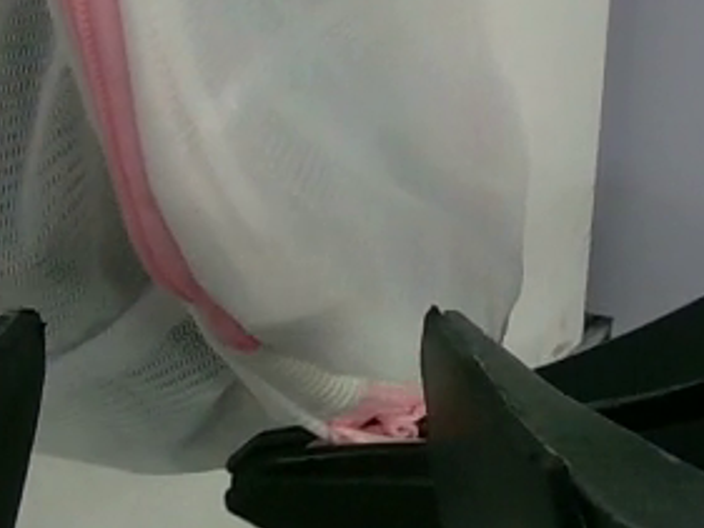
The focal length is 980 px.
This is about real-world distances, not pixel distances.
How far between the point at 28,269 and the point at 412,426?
3.04 inches

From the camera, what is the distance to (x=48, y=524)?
31.3 centimetres

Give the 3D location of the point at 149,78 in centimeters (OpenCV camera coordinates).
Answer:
(-2.7, -2.5, 12.8)

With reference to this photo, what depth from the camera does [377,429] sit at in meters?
0.19

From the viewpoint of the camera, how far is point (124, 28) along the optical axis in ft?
0.41

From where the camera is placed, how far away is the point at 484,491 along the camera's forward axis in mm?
110

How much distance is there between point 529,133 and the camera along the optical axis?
0.63m

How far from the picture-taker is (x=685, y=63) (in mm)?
759

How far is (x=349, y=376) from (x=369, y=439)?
0.058 feet

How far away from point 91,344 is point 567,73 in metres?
0.56

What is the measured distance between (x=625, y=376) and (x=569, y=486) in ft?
0.38

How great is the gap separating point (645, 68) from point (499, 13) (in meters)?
0.27

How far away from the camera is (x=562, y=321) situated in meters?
0.75

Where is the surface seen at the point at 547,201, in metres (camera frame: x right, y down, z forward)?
(0.134, -0.044, 0.680)

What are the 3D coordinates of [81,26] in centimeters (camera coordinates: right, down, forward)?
(-3.5, -3.1, 12.4)

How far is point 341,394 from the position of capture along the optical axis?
7.01 inches

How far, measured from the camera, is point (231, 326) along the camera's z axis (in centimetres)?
15.1

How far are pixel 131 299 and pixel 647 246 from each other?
70.1 centimetres
